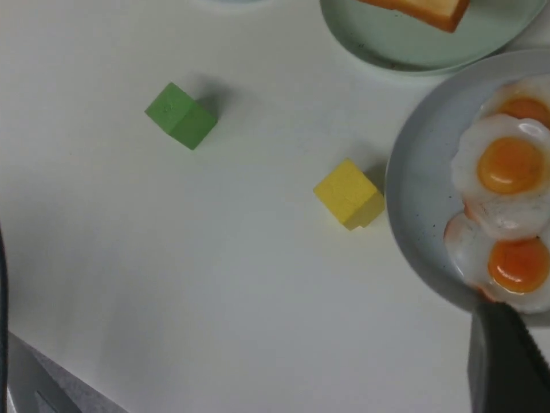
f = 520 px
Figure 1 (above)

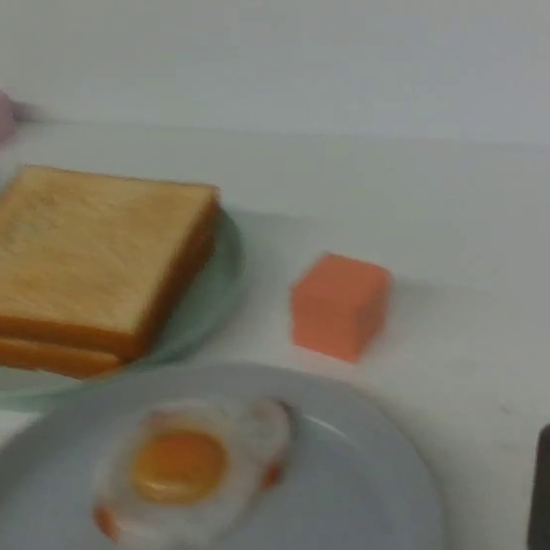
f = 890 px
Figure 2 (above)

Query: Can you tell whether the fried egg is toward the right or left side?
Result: Left.
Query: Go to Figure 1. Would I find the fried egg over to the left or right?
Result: Right.
